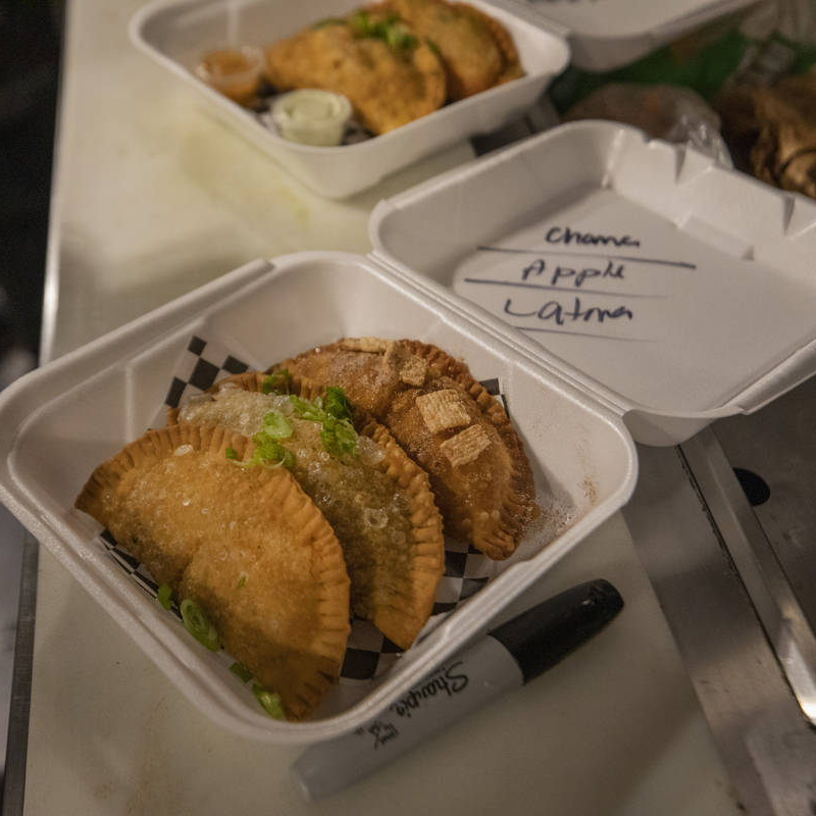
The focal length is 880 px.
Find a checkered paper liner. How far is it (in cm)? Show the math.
Position in the image: (362, 633)
Edge pixels: (167, 396), (431, 630)
Apparent size = √((431 - 167)² + (630 - 396)²) = 353 px
Actual size ≈ 13.7 cm
Distance from the camera = focal length · actual size / apparent size = 880 · 13.7 / 353 = 34.2 cm
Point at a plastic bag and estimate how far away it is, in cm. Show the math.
Position in the image: (659, 115)
Edge pixels: (589, 96), (720, 133)
Apparent size = √((720 - 589)² + (133 - 96)²) = 136 px
Actual size ≈ 8.6 cm
Distance from the camera = focal length · actual size / apparent size = 880 · 8.6 / 136 = 55.6 cm
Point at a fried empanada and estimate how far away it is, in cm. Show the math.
Position in the image: (233, 552)
Edge pixels: (132, 444), (338, 676)
Apparent size = √((338 - 132)² + (676 - 444)²) = 310 px
Actual size ≈ 11.2 cm
Distance from the camera = focal length · actual size / apparent size = 880 · 11.2 / 310 = 31.8 cm
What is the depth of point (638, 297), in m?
0.44
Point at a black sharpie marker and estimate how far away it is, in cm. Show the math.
Position in the image: (462, 686)
Edge pixels: (301, 786), (614, 591)
Apparent size = √((614 - 301)² + (786 - 591)²) = 369 px
Actual size ≈ 12.9 cm
Distance from the camera = focal length · actual size / apparent size = 880 · 12.9 / 369 = 30.8 cm
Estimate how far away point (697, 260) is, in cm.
45.8
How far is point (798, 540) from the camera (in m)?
0.36
